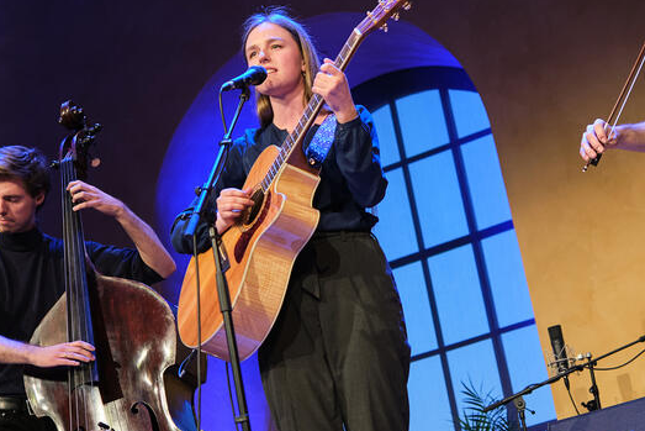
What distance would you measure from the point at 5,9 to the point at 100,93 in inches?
31.1

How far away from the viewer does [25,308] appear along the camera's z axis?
12.8ft

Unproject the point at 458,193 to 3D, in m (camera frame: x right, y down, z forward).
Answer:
(0.71, -0.12, 6.23)

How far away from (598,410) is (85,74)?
3.38 meters

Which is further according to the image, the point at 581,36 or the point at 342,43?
the point at 342,43

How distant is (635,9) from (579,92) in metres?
0.41

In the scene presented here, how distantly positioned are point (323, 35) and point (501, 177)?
115cm

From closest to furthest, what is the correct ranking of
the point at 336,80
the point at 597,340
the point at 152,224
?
the point at 336,80, the point at 597,340, the point at 152,224

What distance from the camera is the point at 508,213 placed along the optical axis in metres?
6.08

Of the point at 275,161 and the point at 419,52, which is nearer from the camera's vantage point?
the point at 275,161

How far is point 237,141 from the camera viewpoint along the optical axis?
323 cm

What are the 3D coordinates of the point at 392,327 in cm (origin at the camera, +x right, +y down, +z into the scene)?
(16, 26, 279)

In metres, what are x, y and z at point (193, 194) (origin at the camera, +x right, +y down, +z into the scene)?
(-0.64, -0.10, 6.07)

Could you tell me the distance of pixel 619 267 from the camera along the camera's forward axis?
4.72 m

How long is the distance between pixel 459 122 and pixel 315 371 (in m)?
3.64

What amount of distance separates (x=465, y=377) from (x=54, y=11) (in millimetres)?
2795

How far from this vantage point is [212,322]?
308cm

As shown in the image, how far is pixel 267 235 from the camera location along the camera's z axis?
2864 mm

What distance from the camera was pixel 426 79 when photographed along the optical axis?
642cm

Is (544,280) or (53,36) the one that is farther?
(53,36)

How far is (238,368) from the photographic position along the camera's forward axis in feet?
8.21

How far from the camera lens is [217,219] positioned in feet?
9.60

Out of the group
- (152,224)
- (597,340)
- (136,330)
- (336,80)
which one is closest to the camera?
(336,80)
